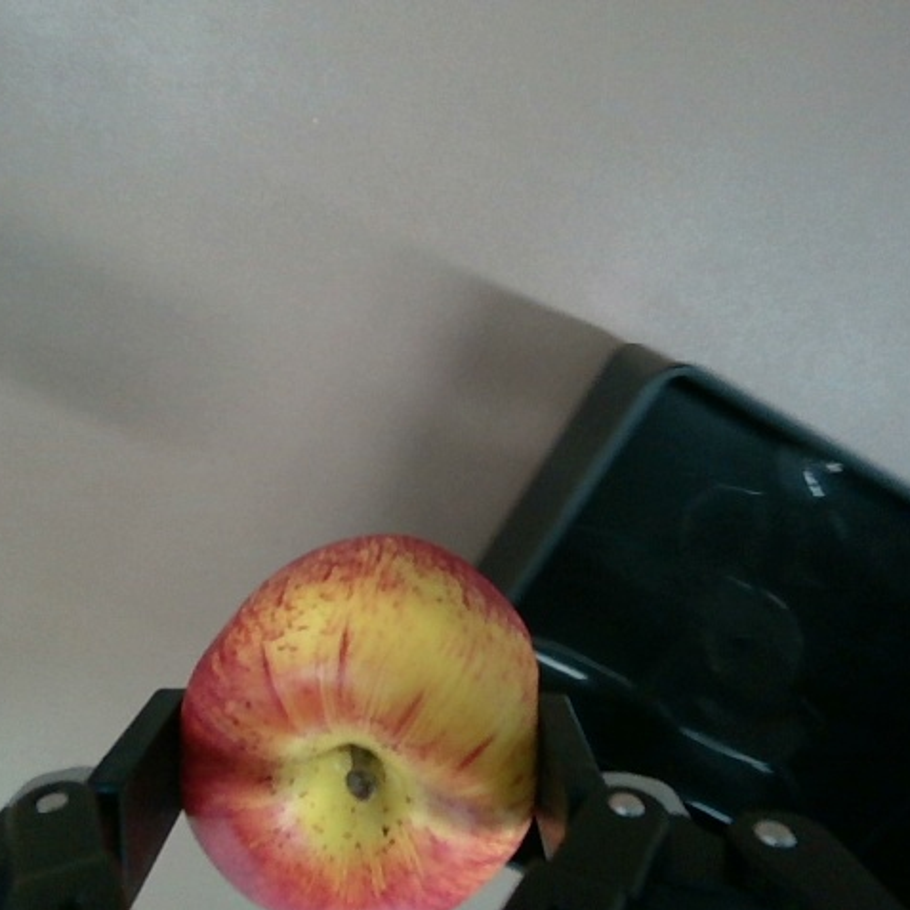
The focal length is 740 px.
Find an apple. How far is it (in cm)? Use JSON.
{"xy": [359, 706], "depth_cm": 12.4}
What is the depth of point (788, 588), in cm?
41.7
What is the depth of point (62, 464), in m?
0.407
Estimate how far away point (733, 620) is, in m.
0.423
